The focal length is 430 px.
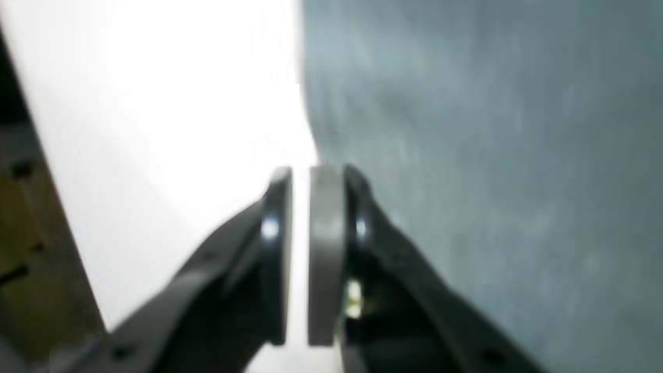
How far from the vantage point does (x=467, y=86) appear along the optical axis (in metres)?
0.157

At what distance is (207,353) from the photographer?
7.3 cm

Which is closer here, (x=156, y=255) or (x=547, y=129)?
(x=547, y=129)

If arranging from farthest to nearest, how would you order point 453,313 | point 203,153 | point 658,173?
point 203,153 → point 658,173 → point 453,313

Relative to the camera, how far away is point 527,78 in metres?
0.149

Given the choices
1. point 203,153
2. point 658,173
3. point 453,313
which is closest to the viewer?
point 453,313

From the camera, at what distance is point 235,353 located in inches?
3.38

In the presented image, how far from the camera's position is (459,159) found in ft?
0.538

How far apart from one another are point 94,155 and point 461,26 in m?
0.209

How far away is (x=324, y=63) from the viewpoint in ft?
0.575

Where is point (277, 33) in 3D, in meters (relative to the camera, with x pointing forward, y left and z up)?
(0.180, 0.022, 0.063)

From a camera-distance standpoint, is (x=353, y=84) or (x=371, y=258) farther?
(x=353, y=84)

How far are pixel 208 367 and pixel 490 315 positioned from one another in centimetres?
13.2

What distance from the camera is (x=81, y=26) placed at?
8.76 inches

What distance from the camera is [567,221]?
15.4cm

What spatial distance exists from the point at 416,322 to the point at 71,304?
170.1 centimetres

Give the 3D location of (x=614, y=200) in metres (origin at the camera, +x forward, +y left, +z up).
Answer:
(0.147, -0.095, -0.005)

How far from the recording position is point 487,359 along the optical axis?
0.063 m

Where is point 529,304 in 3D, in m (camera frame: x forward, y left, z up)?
(0.166, -0.077, -0.046)

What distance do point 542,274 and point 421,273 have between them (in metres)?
0.103

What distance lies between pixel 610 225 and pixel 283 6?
0.477 ft

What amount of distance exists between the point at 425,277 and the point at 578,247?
4.02 inches

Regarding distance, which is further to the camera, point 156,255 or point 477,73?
point 156,255
